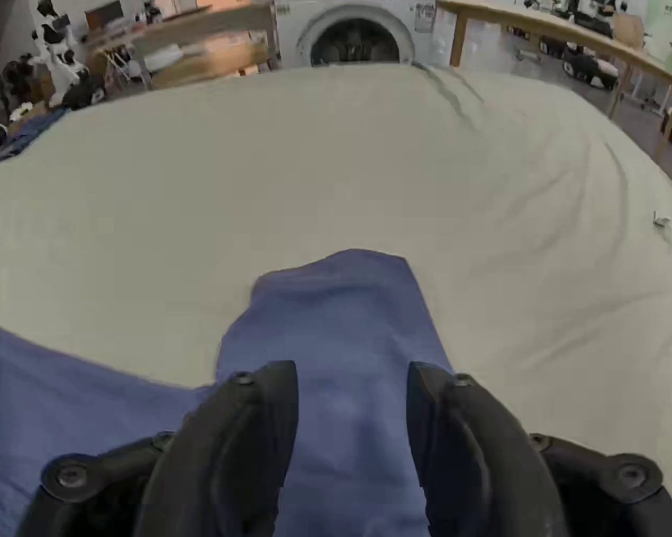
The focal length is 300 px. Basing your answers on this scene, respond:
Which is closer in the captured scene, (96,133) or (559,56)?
(96,133)

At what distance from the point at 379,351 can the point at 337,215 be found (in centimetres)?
15.2

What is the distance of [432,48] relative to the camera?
2.924 feet

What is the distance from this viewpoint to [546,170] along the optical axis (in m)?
0.33

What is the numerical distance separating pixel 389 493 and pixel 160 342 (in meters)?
0.20

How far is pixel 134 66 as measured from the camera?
251.4cm

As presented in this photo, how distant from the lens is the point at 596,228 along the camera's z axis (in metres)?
0.27

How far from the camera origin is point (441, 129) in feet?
1.30

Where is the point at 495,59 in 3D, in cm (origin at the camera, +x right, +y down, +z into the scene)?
(190.4, -245.6, 264.8)

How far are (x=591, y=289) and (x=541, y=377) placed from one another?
0.12m

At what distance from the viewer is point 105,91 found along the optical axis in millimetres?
2482

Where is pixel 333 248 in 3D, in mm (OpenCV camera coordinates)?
(-2, -18, 274)

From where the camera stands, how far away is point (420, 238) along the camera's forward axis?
0.28m

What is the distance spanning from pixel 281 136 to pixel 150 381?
357 millimetres

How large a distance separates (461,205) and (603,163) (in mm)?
329

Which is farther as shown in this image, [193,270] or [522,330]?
[193,270]

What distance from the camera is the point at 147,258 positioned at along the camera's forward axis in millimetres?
278

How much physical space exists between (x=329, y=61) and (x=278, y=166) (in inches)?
36.22

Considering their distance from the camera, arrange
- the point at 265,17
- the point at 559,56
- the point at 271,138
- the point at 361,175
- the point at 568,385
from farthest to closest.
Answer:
the point at 559,56
the point at 265,17
the point at 271,138
the point at 361,175
the point at 568,385

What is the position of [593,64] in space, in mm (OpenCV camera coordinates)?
(2968, -2250, 2013)

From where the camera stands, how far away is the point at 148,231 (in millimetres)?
302

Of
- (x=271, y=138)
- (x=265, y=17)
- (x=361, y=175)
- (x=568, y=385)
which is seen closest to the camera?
(x=568, y=385)

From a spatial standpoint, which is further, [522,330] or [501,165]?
[501,165]
